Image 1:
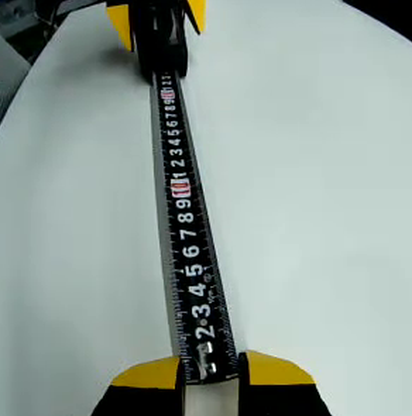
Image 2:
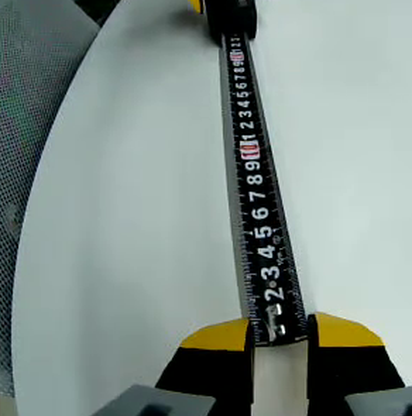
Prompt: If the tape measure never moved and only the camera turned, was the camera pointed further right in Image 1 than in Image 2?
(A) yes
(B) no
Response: A

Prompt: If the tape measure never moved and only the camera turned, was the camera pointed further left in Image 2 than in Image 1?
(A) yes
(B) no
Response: A

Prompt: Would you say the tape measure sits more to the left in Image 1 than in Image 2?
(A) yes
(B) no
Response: A

